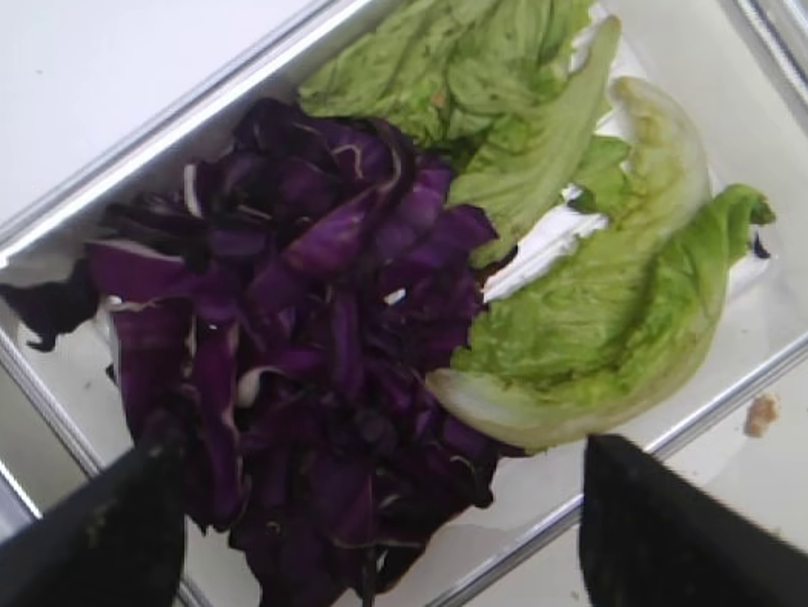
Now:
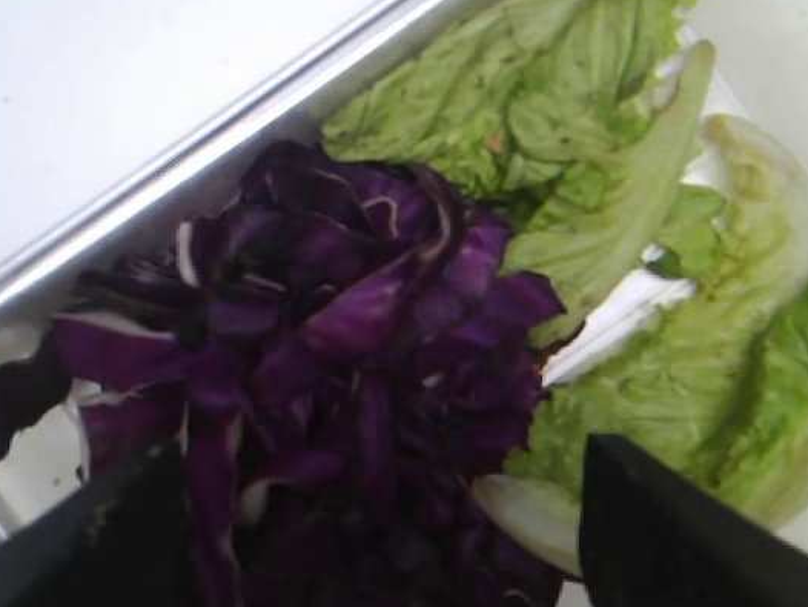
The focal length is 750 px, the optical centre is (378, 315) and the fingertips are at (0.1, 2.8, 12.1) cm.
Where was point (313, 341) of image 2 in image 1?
[295, 261]
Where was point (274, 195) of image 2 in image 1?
[261, 144]
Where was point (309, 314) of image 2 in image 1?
[291, 240]
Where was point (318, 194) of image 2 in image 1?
[297, 143]
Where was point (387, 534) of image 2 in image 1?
[355, 410]
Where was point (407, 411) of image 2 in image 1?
[372, 320]
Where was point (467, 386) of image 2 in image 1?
[422, 302]
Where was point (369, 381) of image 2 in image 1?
[340, 295]
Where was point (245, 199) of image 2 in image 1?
[237, 147]
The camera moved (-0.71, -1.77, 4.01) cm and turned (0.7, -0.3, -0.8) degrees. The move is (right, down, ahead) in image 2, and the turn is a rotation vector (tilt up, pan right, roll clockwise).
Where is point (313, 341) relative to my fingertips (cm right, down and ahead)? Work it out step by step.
In image 1: (295, 261)
Lens distortion: small
Corrected for the turn = (295, 261) rotated by (-0.7, 0.3, 0.8) degrees = (300, 269)
Parallax in y = 269 - 341 = -72 px
Pixels from centre = 269 - 315 = -46 px
Depth = (focal length * move down - pixels from centre * move ahead) / parallax = (750 * (-1.77) - (-46) * 4.01) / (-72) = (-1327.5 - (-184.46)) / (-72) = -1143.04 / (-72) = 15.9 cm
Right of the camera = (x - centre x) * depth / focal length = (313 - 378) * 15.9 / 750 = -1.4 cm
Down from the camera = (y - centre y) * depth / focal length = (341 - 315) * 15.9 / 750 = 0.6 cm
From the fingertips = (right, down, depth) - fingertips = (-1.4, 0.6, 15.9) - (0.1, 2.8, 12.1) = (-1.5, -2.2, 3.8) cm
Between the fingers? no
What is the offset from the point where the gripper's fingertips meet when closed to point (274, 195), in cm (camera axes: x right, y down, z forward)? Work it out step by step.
In image 1: (261, 144)
Lens distortion: small
Corrected for the turn = (261, 144) rotated by (-0.7, 0.3, 0.8) degrees = (268, 152)
Parallax in y = 152 - 195 = -43 px
Pixels from centre = 152 - 315 = -163 px
Depth = (focal length * move down - pixels from centre * move ahead) / parallax = (750 * (-1.77) - (-163) * 4.01) / (-43) = (-1327.5 - (-653.63)) / (-43) = -673.87 / (-43) = 15.7 cm
Right of the camera = (x - centre x) * depth / focal length = (274 - 378) * 15.7 / 750 = -2.2 cm
Down from the camera = (y - centre y) * depth / focal length = (195 - 315) * 15.7 / 750 = -2.5 cm
From the fingertips = (right, down, depth) - fingertips = (-2.2, -2.5, 15.7) - (0.1, 2.8, 12.1) = (-2.3, -5.3, 3.6) cm
Between the fingers? no
